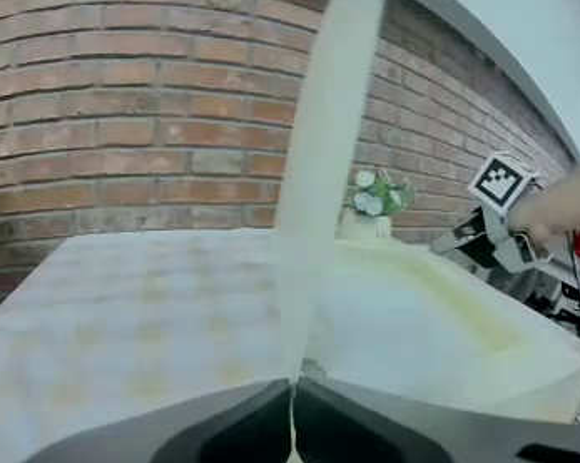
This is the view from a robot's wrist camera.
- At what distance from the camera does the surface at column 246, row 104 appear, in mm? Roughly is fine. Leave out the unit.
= 514
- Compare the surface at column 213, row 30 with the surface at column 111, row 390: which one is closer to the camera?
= surface at column 111, row 390
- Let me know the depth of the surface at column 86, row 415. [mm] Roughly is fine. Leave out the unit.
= 132
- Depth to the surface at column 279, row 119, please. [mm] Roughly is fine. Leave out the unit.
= 552
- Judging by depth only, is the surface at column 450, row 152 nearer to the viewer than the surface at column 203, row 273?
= no
